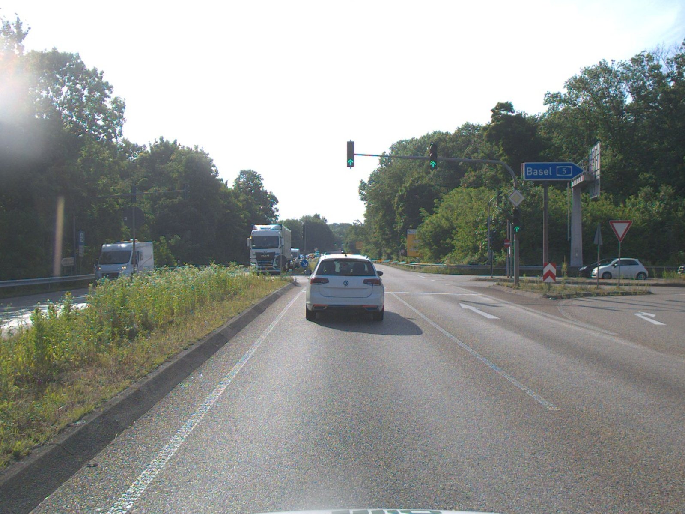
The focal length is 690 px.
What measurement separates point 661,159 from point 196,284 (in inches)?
2951

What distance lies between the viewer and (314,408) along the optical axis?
691cm

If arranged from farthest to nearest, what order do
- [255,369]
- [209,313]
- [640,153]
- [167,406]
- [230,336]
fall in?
[640,153] > [209,313] > [230,336] > [255,369] > [167,406]

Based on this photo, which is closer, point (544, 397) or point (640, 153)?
point (544, 397)

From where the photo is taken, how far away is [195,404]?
22.9 ft

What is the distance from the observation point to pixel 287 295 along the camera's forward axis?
2493 cm

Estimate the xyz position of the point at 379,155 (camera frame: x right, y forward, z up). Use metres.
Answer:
(1.75, 32.29, 4.51)

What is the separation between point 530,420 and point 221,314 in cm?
967

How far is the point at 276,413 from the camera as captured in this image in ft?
22.0

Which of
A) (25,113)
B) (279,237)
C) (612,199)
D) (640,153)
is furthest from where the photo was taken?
(640,153)

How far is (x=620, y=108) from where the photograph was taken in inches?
3129

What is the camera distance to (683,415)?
682 cm

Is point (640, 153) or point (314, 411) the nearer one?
point (314, 411)

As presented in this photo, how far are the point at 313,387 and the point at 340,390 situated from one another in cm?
36

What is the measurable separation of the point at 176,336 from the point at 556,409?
6303mm

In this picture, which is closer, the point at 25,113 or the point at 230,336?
the point at 230,336

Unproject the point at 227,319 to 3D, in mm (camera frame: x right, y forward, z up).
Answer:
(-2368, 14285, -1226)

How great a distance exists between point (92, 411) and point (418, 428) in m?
2.80

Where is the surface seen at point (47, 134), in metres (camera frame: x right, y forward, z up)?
(-16.08, 37.79, 6.34)

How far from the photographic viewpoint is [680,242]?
59235 mm

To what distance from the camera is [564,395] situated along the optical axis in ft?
25.3

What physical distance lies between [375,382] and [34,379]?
3.79 m

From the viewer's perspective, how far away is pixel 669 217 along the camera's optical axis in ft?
204
